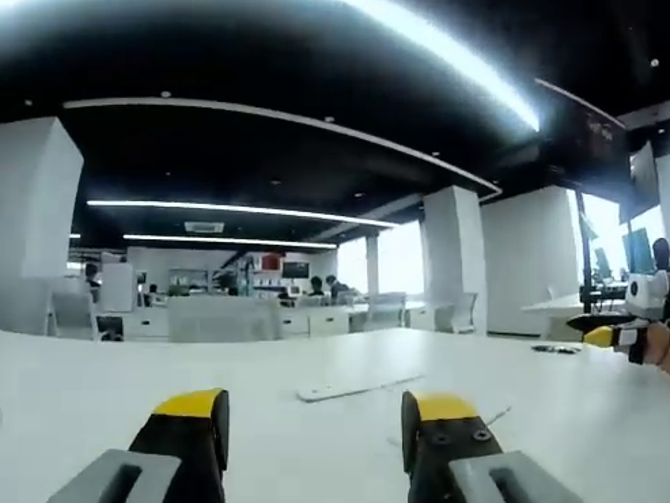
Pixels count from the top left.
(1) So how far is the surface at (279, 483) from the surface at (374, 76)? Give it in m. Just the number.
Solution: 2.90
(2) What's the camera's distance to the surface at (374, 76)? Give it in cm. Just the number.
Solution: 235
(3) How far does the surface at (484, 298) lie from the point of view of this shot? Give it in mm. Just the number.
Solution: 4512
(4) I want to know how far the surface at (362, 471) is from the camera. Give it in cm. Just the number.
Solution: 23
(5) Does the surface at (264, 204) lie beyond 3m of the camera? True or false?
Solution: true
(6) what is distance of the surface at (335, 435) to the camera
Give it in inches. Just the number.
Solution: 12
